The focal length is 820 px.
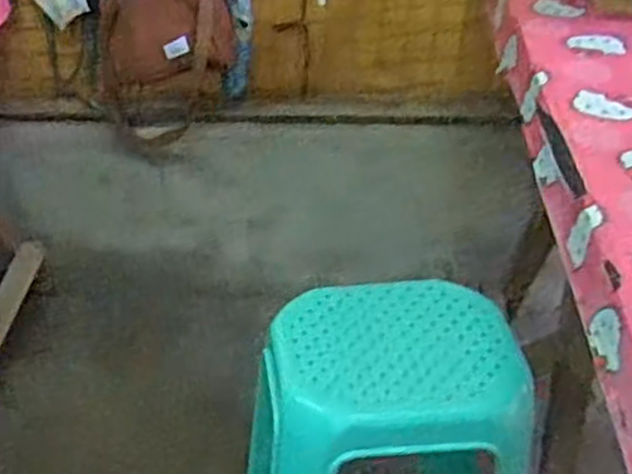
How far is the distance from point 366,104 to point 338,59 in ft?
0.44

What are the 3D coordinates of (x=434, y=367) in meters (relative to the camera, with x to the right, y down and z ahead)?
(0.152, 0.174, 1.116)

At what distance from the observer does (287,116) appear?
1994 millimetres

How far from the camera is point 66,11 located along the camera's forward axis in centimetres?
173.6

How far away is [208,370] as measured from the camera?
1.97 metres

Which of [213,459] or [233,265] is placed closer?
[213,459]

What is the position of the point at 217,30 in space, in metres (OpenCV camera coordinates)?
(-0.204, -0.416, 1.680)

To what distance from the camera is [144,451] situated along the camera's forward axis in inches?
79.83

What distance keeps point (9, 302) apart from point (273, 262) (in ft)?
2.31

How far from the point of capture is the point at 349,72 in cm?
189.0

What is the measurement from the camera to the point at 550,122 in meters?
1.10

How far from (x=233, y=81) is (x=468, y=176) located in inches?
23.60

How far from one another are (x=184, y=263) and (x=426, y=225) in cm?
59.7

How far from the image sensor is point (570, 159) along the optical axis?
3.382 feet

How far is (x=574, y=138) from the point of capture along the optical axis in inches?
41.89

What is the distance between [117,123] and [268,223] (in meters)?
0.50

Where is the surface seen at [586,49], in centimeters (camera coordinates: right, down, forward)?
(38.3, -27.0, 129.9)

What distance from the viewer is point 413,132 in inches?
77.79

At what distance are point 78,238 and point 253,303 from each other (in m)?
0.47
